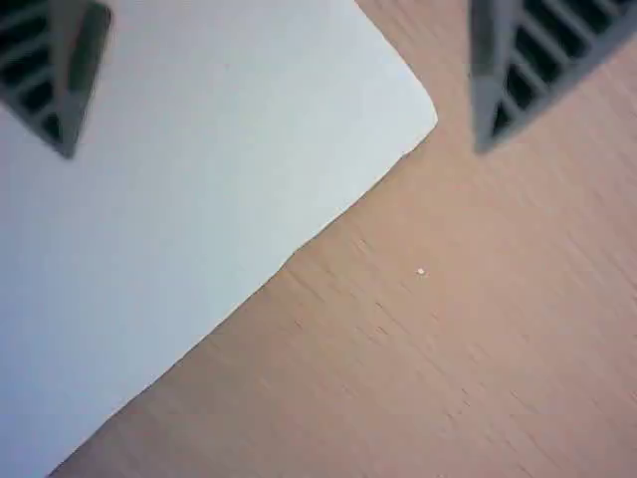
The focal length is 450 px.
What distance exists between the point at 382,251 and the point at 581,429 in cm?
15.0

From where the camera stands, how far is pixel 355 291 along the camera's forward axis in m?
0.282

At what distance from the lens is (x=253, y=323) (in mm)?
285

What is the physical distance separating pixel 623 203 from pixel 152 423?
317 millimetres

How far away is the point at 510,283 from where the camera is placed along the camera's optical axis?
272 millimetres

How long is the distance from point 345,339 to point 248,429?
0.081 m

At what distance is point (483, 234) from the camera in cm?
27.7

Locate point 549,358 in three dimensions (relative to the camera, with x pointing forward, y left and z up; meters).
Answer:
(0.266, -0.136, -0.070)

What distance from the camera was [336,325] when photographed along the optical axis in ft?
0.920

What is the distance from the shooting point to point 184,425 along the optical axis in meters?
0.282

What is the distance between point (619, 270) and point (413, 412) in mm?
148

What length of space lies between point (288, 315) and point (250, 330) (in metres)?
0.026

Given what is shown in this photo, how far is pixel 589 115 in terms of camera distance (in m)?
0.279

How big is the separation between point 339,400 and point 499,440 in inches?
3.70

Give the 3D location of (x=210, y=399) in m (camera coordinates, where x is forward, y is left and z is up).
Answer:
(0.282, 0.067, -0.100)

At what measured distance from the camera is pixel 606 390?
0.257 metres

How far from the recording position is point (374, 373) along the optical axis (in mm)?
275

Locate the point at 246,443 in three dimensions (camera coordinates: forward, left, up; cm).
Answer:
(27.4, 4.4, -12.4)
